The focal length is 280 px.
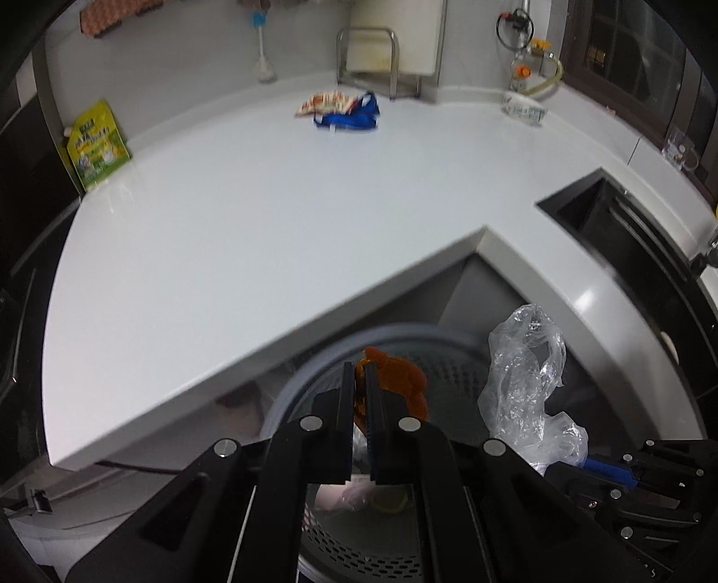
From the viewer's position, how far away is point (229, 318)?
6.97 inches

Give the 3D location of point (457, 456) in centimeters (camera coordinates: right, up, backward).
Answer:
(3.0, -4.7, -7.0)

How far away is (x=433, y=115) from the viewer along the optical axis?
1.354ft

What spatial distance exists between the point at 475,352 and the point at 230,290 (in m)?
0.230

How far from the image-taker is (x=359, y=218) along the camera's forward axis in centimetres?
23.4

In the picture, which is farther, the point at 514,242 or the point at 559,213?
the point at 559,213

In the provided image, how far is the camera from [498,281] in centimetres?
28.0

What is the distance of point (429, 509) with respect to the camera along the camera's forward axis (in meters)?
0.047

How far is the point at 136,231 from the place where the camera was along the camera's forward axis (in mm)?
235

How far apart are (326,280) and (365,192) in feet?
0.373

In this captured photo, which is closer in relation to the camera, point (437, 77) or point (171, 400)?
point (171, 400)

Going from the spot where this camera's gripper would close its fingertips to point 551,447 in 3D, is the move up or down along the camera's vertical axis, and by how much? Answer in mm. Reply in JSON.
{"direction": "down", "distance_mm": 62}

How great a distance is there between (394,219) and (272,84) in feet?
1.810

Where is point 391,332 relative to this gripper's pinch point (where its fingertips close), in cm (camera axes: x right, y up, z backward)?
(3.0, 0.5, -12.2)

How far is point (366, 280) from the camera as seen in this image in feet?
0.644

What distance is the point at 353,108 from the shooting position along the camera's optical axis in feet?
1.156

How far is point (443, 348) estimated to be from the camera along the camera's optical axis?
261mm

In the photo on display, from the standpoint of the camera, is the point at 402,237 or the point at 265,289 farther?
the point at 402,237

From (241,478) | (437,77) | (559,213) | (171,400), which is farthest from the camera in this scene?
(437,77)

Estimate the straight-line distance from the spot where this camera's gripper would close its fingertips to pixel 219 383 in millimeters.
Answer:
103

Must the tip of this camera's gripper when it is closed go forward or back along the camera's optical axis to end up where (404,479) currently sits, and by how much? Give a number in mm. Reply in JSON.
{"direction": "back", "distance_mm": 65}

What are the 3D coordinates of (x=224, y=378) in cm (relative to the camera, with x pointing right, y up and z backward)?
(-9.1, -5.3, -16.5)

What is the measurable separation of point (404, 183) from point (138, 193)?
0.372 meters

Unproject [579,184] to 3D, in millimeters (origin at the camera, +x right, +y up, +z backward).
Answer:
(367, 193, -318)

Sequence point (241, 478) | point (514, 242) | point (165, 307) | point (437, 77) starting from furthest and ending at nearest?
point (437, 77) → point (514, 242) → point (165, 307) → point (241, 478)

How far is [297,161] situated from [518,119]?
0.544 metres

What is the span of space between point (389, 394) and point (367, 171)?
25.2cm
